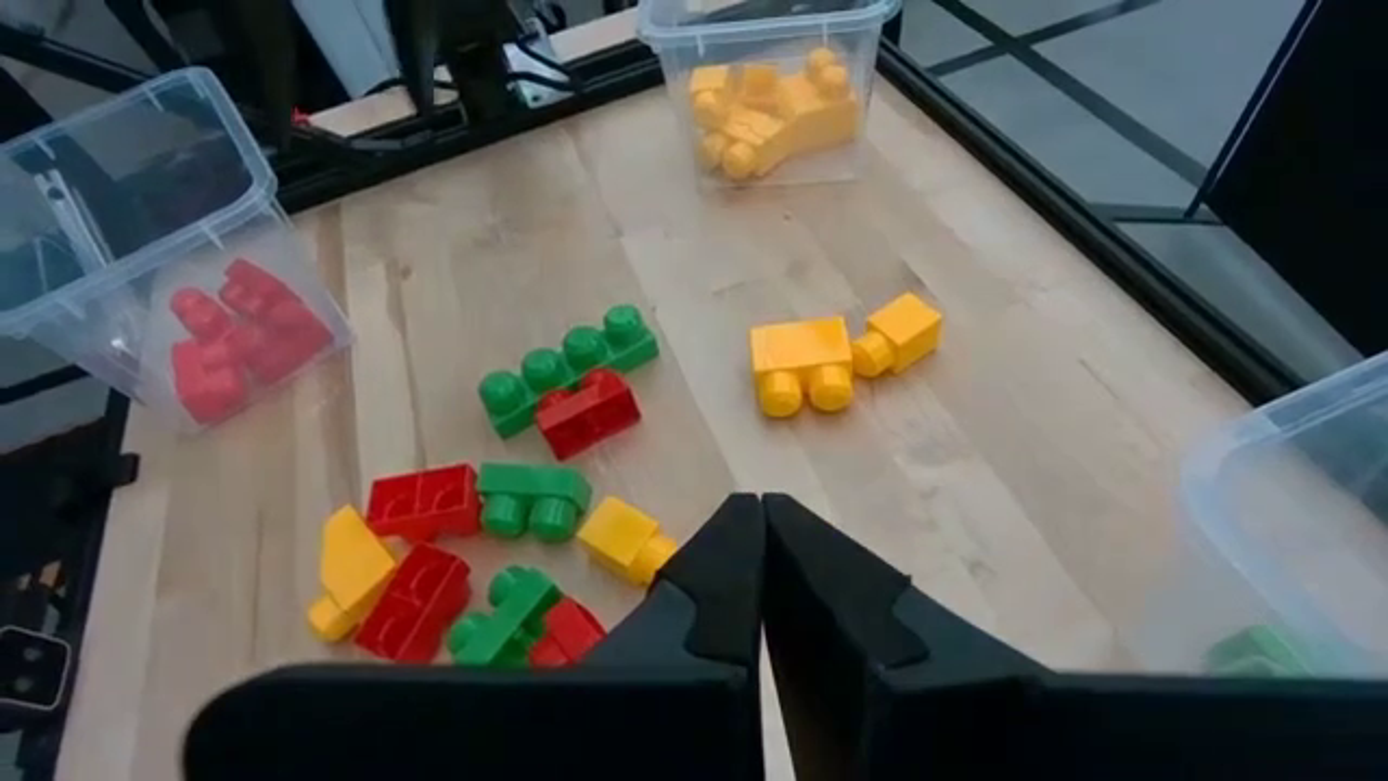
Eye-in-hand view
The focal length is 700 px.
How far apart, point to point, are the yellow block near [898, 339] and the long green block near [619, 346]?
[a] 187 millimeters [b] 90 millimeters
[a] 187 millimeters
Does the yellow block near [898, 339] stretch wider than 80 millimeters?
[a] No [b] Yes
[a] No
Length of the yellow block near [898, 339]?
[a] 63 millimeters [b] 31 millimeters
[a] 63 millimeters
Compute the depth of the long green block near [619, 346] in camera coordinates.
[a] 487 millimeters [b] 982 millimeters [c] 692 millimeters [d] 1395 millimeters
[a] 487 millimeters
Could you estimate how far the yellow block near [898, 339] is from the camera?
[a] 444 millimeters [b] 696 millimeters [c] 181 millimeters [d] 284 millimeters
[a] 444 millimeters
